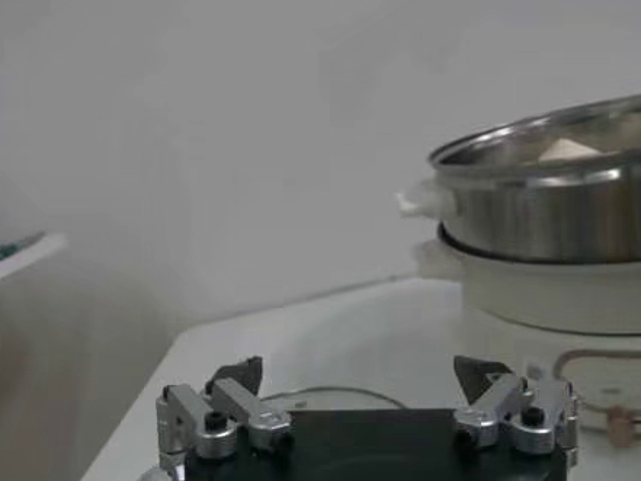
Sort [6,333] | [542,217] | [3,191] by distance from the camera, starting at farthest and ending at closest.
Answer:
[6,333] > [3,191] > [542,217]

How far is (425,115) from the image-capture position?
700mm

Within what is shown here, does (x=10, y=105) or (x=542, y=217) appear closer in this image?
(x=542, y=217)

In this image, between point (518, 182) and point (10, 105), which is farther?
point (10, 105)

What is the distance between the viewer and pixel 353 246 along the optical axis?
760 millimetres

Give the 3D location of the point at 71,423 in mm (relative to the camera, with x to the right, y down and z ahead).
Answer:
(-454, 335, 872)

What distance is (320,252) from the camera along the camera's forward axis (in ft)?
2.510

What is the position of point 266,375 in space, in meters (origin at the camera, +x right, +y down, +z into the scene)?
(-0.065, 0.165, 0.580)

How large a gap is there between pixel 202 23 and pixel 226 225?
0.963 feet

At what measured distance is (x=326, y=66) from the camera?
69.0cm

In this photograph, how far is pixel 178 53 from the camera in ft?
2.288

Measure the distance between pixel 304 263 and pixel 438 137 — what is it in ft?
0.931

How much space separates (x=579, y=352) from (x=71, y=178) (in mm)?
732

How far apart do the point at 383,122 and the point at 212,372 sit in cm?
42.5

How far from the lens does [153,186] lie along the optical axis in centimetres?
75.1

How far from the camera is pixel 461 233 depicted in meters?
0.400

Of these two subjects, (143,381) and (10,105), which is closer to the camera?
(10,105)

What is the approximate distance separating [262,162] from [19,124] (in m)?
0.373

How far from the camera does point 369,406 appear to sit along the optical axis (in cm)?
46.8

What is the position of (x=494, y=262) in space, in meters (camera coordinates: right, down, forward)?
(0.134, 0.017, 0.363)

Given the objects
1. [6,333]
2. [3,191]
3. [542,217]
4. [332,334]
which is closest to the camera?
[542,217]

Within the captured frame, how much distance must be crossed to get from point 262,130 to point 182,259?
24.6cm

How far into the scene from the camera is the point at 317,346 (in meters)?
0.618
